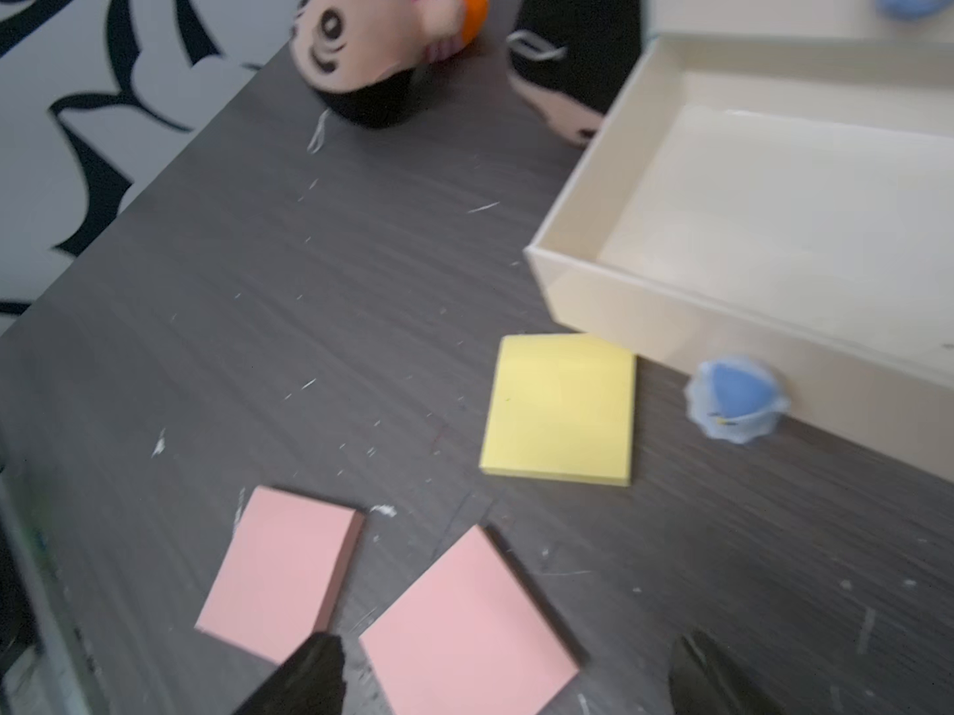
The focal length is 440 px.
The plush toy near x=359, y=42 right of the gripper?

no

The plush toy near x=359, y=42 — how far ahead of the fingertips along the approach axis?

369 millimetres or so.

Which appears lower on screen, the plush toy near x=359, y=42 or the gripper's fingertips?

The gripper's fingertips are lower in the photo.

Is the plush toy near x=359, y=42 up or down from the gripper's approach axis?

You'd move up.

